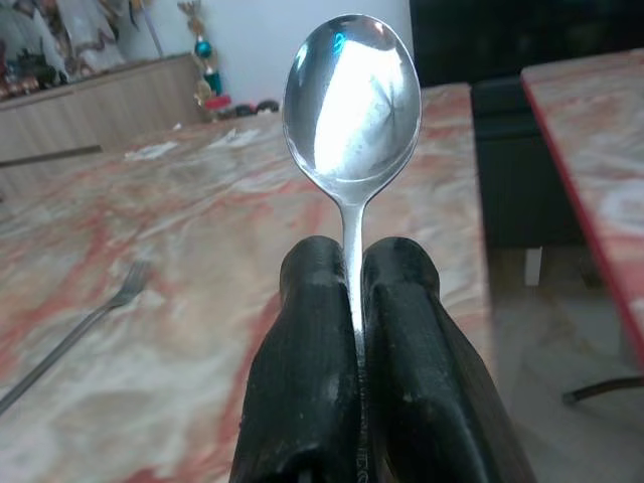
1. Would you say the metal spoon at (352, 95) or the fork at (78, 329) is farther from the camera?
fork
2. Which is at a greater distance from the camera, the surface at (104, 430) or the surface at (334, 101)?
surface at (104, 430)
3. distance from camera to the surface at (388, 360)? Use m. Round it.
0.06
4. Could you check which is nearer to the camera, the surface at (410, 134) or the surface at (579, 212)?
surface at (410, 134)
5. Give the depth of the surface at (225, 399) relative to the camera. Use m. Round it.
0.24
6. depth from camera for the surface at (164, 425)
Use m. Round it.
0.24
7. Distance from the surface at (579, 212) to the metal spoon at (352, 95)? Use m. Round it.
0.29
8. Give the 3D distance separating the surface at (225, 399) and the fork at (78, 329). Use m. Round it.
0.18
